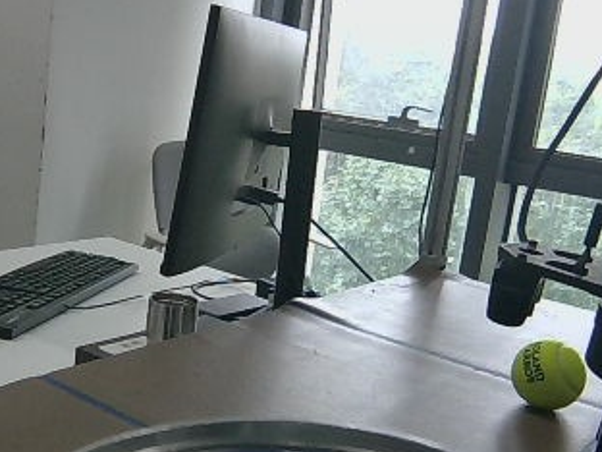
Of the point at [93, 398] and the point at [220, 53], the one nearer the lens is the point at [93, 398].
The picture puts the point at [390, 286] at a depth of 1.30 m.
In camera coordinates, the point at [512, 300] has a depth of 0.51 m.
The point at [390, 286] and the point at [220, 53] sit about 0.45 m from each other.
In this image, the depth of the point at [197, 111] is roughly 1.01 m.
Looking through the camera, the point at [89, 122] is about 2.52 m away.
